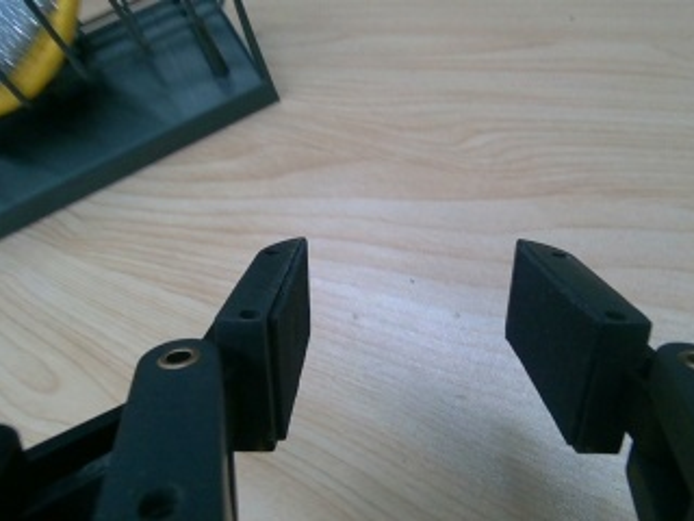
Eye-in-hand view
[INFO] distance camera to the rack located at (74,131): 242 millimetres
[INFO] distance camera to the spot at (692,22): 202 millimetres
[INFO] distance camera to the spot at (83,331): 187 millimetres
[INFO] distance camera to the spot at (692,294): 132 millimetres
[INFO] distance camera to the spot at (391,226): 177 millimetres
